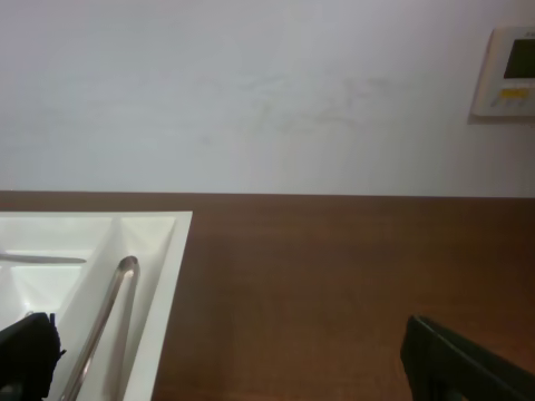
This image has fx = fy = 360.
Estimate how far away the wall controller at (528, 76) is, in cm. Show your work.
True size ≈ 12.5 cm
Edge pixels: (528, 27), (528, 115)
Apparent size = 115 - 27 = 88 px
Distance from the camera = focal length · true size / apparent size = 360 · 12.5 / 88 = 51.1 cm
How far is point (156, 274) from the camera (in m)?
0.42
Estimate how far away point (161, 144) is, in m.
0.62
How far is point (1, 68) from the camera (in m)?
0.59
